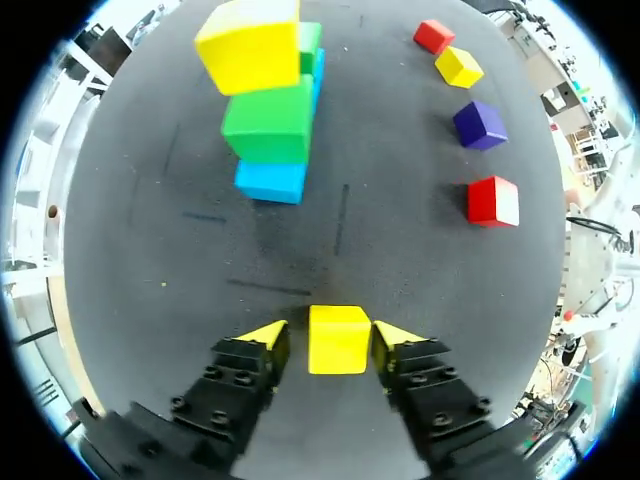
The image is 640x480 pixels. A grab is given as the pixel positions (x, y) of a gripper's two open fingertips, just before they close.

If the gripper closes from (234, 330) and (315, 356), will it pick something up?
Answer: No

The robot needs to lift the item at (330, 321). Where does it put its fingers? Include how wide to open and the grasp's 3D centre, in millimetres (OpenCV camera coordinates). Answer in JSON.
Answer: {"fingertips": [[290, 331], [375, 330]], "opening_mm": 50, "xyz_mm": [2, 51, 115]}

